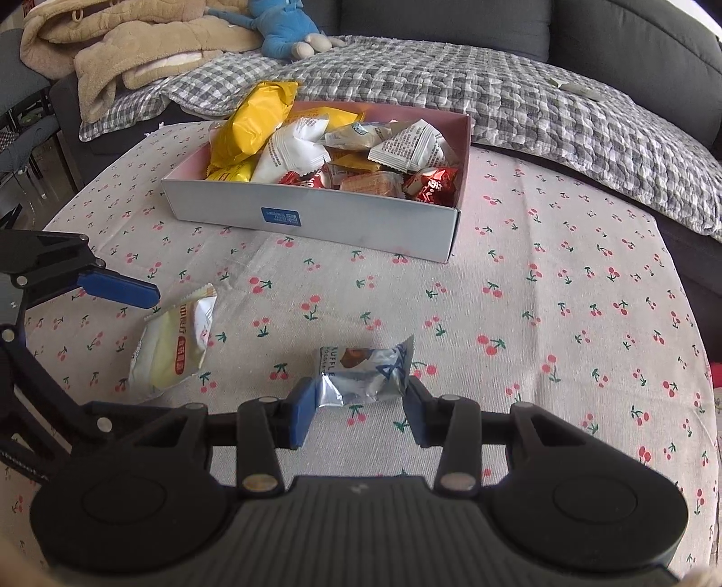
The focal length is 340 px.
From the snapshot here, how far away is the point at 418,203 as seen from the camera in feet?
0.645

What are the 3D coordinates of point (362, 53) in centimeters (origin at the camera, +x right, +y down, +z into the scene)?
(0.8, -49.6, 52.0)

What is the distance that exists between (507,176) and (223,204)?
0.278 m

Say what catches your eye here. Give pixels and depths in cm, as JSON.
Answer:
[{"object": "blue plush toy", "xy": [284, 27], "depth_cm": 55.1}, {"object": "small silver truffle chocolate packet", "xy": [361, 374], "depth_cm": 14.6}, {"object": "grey checked blanket", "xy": [518, 104], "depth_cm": 31.8}, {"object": "yellow packet", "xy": [171, 347], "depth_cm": 17.1}]

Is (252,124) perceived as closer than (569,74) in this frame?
Yes

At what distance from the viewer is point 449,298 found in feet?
0.691

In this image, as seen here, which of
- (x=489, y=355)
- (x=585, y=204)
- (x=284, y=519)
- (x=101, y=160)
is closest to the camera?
(x=284, y=519)

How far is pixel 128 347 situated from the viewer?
0.196 meters

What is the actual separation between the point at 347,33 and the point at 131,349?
913 millimetres

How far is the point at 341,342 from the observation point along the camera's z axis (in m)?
0.191

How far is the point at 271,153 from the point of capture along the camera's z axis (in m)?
0.262

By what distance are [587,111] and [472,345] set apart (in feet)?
1.223

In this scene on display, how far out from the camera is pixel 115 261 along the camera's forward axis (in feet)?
0.836

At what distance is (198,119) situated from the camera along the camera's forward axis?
1.518 feet

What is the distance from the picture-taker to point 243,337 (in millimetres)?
194

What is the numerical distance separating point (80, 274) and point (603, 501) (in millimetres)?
238

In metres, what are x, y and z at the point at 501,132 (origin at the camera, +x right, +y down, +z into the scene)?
(0.165, -0.200, 0.325)

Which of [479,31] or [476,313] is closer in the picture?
[476,313]
